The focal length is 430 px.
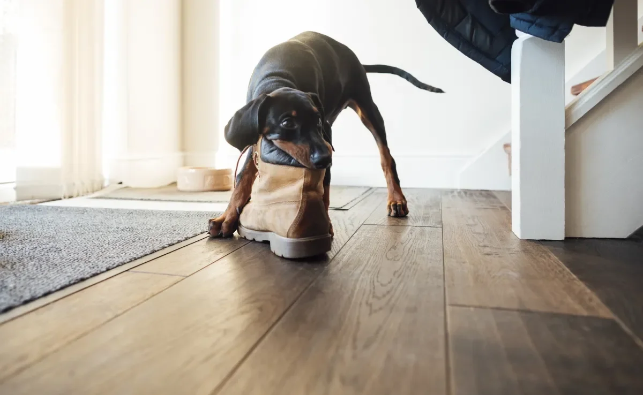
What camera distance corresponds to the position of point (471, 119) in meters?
2.61

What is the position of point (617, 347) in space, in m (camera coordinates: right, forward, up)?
(0.34, 0.50, -0.17)

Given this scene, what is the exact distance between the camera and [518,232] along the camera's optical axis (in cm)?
114

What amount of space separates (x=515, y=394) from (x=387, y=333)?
170mm

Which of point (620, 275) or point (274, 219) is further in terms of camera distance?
point (274, 219)

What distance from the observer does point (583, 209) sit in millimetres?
1125

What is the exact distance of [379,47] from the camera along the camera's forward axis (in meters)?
2.74

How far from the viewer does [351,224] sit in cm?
138

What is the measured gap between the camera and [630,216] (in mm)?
1103

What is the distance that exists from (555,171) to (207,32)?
265cm

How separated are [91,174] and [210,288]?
1905 mm

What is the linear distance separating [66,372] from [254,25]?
2868 millimetres

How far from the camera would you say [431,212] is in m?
1.64

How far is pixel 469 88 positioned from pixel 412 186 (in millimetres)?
676

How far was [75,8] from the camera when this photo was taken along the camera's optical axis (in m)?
2.14

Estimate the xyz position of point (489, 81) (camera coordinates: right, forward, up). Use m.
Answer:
(1.00, 2.57, 0.69)

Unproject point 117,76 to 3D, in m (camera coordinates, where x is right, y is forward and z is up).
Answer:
(-1.20, 2.55, 0.72)

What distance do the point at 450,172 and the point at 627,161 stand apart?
5.14ft

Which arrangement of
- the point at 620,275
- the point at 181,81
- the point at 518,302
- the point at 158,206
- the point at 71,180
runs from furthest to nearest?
the point at 181,81, the point at 71,180, the point at 158,206, the point at 620,275, the point at 518,302

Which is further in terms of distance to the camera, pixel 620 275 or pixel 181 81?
pixel 181 81

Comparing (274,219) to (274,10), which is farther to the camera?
(274,10)

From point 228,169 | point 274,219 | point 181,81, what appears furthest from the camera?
point 181,81

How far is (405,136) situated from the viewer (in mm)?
2721
